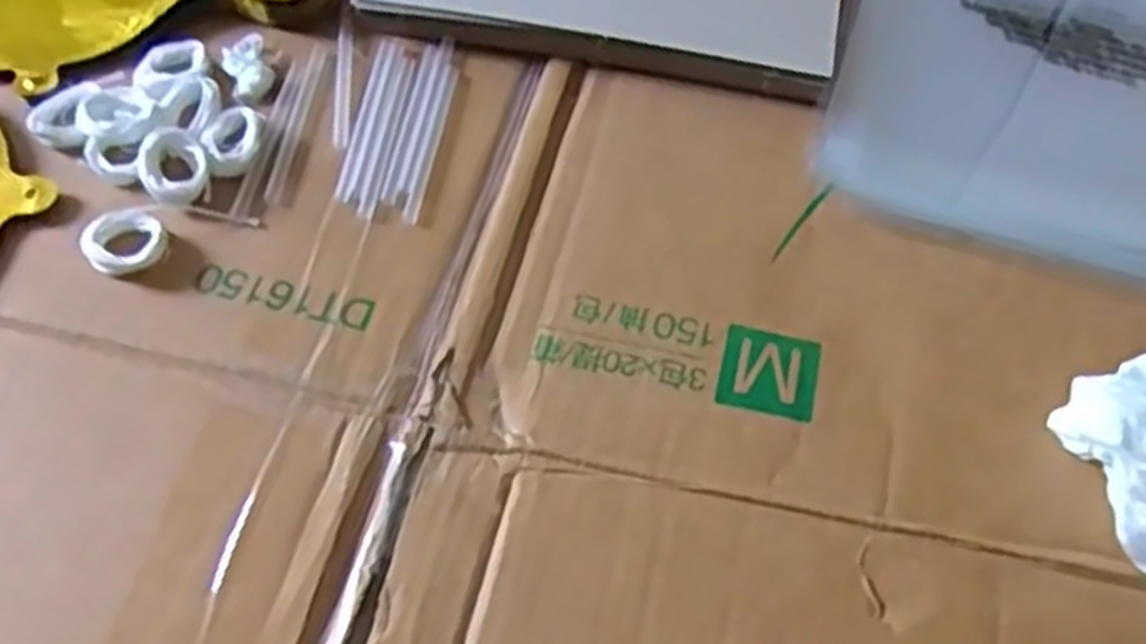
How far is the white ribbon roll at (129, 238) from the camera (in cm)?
38.0
